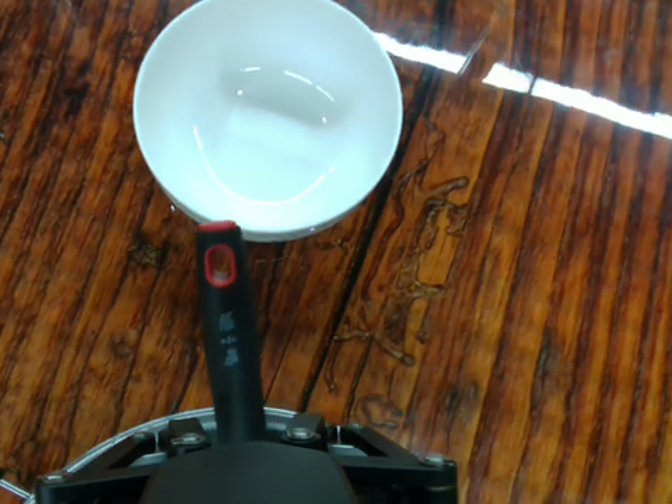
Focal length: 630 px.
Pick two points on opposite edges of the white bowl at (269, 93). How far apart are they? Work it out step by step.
Physical size ≈ 15.4 cm
Edges: (135, 120), (401, 120)
Apparent size = 401 − 135 = 266 px
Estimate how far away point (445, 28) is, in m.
0.461
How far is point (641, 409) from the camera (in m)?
0.401
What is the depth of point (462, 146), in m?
0.440
